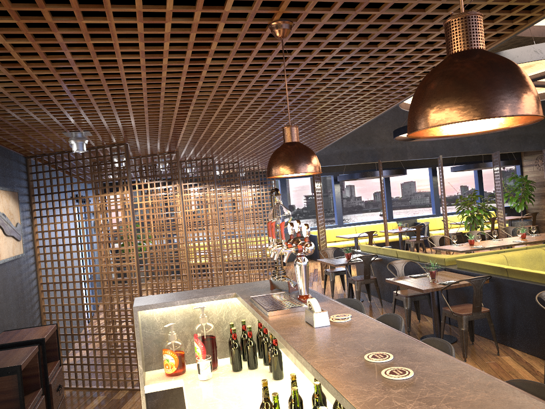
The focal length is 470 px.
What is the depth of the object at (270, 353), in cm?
273.8
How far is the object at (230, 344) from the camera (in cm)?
293.7
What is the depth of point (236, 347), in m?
2.778
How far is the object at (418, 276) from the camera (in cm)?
627.3
